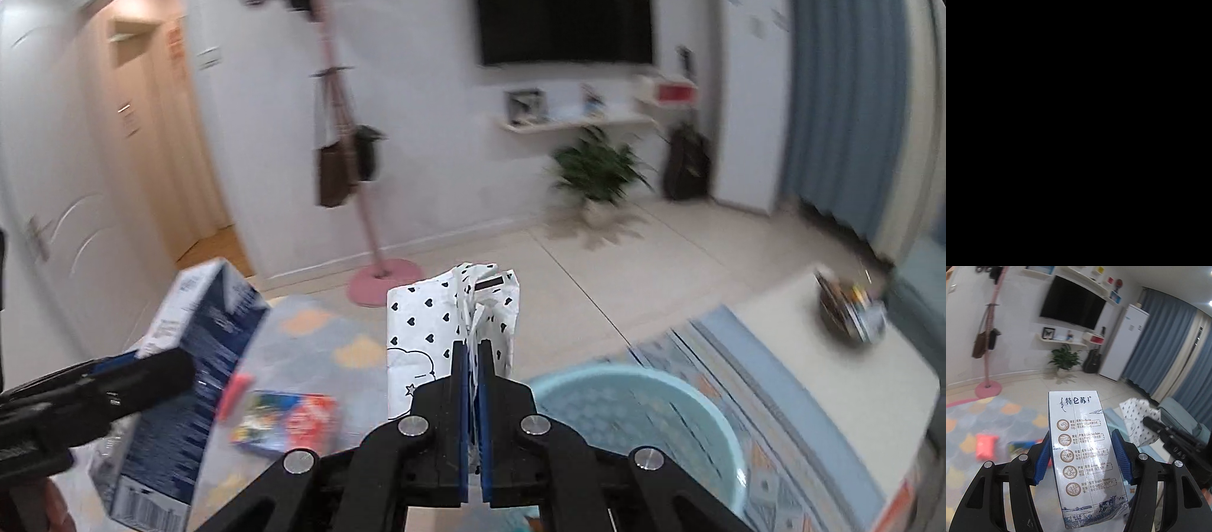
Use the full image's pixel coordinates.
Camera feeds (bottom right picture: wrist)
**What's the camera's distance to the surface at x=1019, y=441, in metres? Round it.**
around 0.22 m

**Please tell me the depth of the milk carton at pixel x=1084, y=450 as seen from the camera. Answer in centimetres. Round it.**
around 10 cm

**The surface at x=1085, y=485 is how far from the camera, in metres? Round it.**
around 0.08 m

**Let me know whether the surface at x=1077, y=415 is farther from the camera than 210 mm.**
no

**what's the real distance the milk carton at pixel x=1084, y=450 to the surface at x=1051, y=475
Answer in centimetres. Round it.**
around 16 cm

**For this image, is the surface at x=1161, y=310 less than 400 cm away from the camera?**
yes

